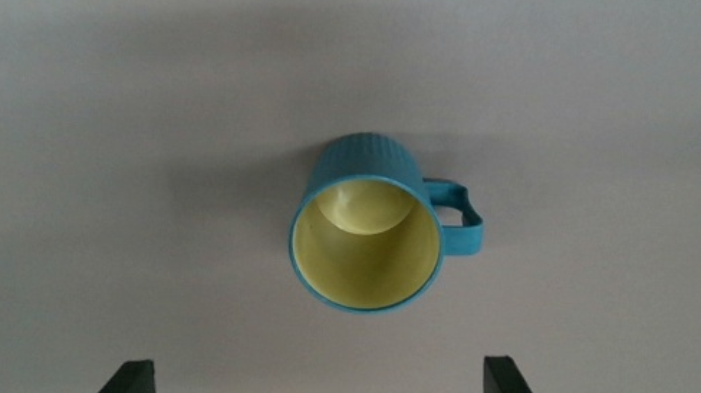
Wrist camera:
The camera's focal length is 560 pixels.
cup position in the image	[368, 227]
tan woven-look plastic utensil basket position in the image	Not in frame.
